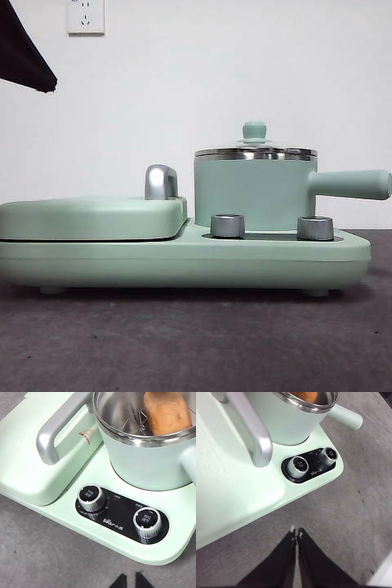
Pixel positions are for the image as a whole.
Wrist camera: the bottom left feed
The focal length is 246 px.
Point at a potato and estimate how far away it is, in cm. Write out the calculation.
Location: (166, 411)
Opposite edges: (147, 415), (187, 406)
Size in the image = √((187 - 147)² + (415 - 406)²) = 41 px
Real size ≈ 4.8 cm
Distance from the camera = focal length × real size / size in the image = 246 × 4.8 / 41 = 28.8 cm
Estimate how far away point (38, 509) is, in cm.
35.0
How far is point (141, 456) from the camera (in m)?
0.272
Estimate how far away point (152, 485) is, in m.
0.317
